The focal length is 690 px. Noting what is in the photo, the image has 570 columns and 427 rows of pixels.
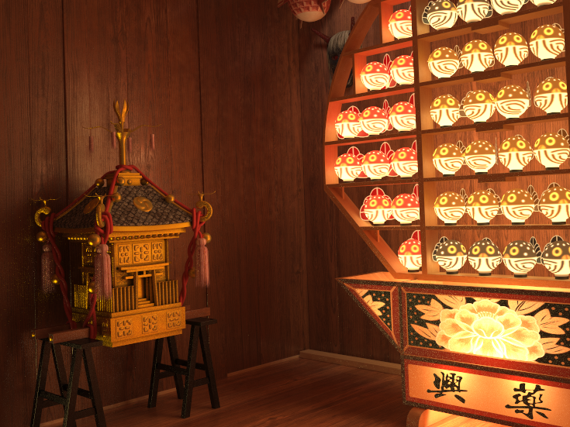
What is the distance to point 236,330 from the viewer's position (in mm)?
4144

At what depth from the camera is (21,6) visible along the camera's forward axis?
130 inches

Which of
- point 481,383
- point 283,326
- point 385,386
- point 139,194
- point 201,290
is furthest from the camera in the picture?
point 283,326

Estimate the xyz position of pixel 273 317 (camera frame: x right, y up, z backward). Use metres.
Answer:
(-0.07, -0.65, -4.35)

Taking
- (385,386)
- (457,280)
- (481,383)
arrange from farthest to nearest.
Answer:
(385,386) > (457,280) > (481,383)

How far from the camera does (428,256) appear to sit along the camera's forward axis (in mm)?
3111

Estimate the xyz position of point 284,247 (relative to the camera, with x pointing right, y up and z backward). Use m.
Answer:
(0.00, -0.22, -4.42)

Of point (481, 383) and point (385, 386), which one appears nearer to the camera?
point (481, 383)

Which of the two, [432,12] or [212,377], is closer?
[432,12]

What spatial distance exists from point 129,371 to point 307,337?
130 cm

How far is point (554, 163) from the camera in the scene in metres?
2.66

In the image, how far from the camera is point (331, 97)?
351cm

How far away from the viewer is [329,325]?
4.42 meters

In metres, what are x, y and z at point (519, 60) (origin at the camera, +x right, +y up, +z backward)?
(0.98, 0.64, -2.78)

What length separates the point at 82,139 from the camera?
3.48 m

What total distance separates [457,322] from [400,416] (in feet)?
1.92

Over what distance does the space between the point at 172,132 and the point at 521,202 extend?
1.98 meters

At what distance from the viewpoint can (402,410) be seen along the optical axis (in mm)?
3235

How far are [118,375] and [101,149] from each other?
1.16m

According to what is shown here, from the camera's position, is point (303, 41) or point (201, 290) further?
point (303, 41)

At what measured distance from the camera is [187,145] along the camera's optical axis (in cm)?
392

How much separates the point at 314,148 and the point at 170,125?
1034 mm

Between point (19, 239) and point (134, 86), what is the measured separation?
0.99 meters
